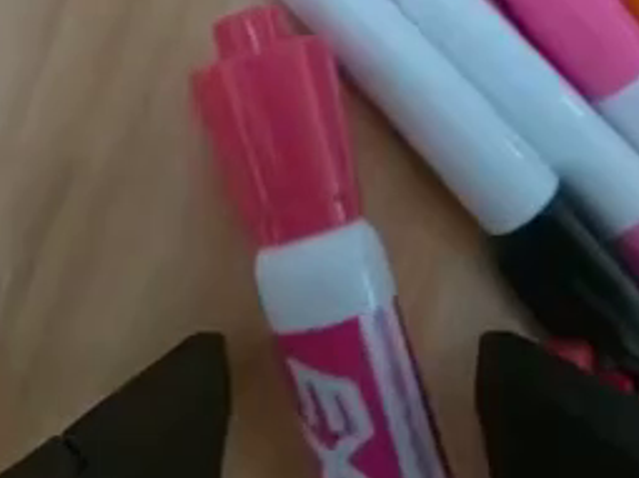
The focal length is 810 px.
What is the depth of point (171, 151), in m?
0.107
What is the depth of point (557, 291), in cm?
11.1
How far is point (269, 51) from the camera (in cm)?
9.8
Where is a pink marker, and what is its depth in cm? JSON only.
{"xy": [329, 376], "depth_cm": 9.7}
